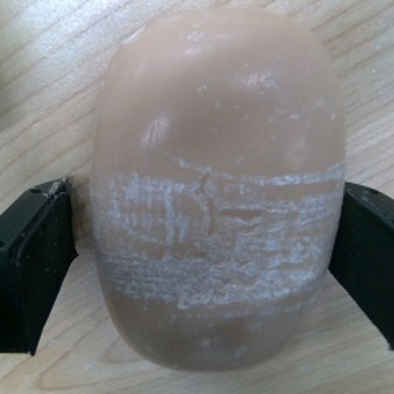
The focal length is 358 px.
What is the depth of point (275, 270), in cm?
7.2
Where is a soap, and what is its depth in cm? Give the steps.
Pixel: (216, 190)
Endpoints: (90, 190), (342, 190)
Apparent size = 342 - 90 = 252 px
Real size: about 5.1 cm
Distance from the camera = focal length * real size / apparent size = 358 * 5.1 / 252 = 7.2 cm
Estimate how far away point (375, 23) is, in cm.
8.5
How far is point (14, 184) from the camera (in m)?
0.100
